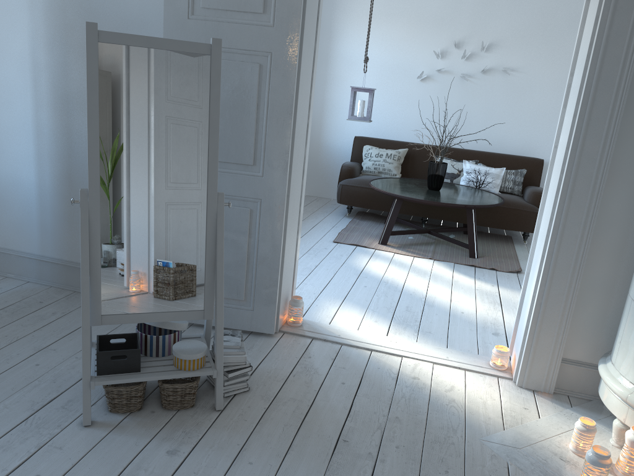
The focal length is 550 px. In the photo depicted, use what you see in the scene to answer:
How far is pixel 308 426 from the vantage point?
2.29 m

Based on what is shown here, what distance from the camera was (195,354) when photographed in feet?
7.41

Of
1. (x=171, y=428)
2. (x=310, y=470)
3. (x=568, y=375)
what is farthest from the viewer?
(x=568, y=375)

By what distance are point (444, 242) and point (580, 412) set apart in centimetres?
294

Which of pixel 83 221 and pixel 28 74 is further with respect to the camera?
pixel 28 74

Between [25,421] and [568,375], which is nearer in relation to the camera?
[25,421]

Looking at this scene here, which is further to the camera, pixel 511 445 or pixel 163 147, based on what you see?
pixel 511 445

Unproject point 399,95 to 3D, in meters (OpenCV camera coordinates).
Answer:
(0.96, -1.79, 6.46)

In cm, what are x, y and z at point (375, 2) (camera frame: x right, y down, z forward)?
(67, -280, 627)

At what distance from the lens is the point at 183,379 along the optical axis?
8.28ft

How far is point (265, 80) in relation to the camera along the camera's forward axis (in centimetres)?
268

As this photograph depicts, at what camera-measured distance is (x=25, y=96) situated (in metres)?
3.17

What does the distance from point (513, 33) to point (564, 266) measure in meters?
4.29

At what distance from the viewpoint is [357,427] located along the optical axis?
2.31 metres

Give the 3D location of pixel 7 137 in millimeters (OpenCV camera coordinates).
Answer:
(-1842, -659, 3270)

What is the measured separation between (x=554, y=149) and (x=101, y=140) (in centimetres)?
212

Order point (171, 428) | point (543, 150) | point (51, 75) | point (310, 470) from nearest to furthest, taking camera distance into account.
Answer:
point (310, 470), point (171, 428), point (51, 75), point (543, 150)

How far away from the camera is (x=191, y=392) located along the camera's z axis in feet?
7.50

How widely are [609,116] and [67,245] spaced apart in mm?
3011

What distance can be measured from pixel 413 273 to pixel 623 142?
216cm

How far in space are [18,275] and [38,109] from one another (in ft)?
3.50

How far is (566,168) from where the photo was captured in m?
2.48

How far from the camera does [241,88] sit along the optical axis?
269cm
